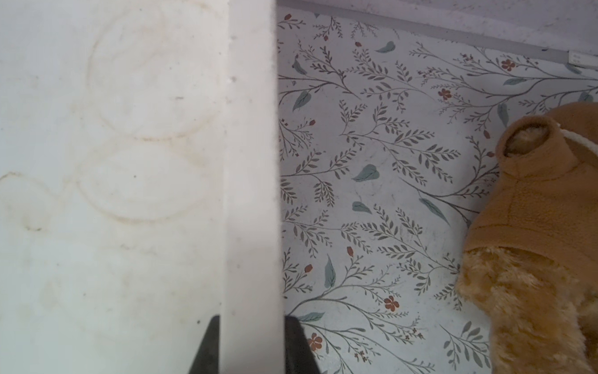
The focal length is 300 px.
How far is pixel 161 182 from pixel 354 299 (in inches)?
11.19

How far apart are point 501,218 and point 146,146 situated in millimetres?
308

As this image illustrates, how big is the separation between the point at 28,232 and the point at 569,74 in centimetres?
57.2

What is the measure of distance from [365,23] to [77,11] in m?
0.379

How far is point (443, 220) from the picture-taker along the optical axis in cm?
37.1

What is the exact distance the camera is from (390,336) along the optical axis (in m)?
0.341

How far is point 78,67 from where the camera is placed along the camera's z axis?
0.115m

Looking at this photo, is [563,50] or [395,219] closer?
[395,219]

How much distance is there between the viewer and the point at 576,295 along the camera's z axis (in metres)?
0.277

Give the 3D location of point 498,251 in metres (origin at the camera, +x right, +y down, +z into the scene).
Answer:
(0.172, 0.051, 0.299)

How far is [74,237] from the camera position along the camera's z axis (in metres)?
0.104

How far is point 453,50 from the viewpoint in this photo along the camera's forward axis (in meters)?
0.419

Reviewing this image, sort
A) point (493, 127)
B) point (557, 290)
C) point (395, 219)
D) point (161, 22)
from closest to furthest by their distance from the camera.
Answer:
point (161, 22) < point (557, 290) < point (395, 219) < point (493, 127)

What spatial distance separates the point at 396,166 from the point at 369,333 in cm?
17.6

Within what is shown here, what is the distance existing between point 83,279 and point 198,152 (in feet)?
0.200

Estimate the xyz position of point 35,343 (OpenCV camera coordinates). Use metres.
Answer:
(-0.094, 0.052, 0.096)

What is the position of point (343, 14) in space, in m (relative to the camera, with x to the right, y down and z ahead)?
(0.060, -0.227, 0.420)

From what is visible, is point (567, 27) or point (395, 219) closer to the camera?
point (395, 219)

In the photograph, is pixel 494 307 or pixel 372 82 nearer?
pixel 494 307

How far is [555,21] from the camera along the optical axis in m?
0.422

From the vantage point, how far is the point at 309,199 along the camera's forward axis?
1.185 feet

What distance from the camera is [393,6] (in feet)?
1.403

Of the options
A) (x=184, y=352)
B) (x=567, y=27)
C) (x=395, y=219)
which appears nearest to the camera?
(x=184, y=352)
